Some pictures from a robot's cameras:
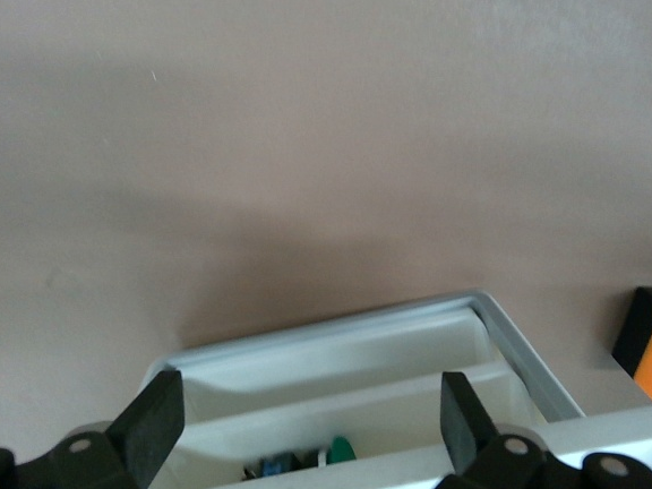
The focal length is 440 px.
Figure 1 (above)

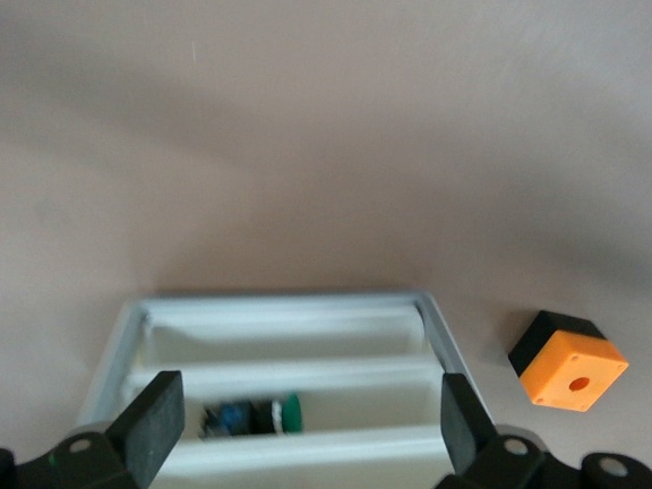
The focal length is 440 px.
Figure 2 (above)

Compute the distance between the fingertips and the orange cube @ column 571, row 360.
Close to 35.7 cm.
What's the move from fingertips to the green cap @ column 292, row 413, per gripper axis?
Go 2.8 cm left, 10.2 cm down and 18.2 cm forward.
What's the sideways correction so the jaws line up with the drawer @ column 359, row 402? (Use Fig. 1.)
Something like 2.3 cm right.
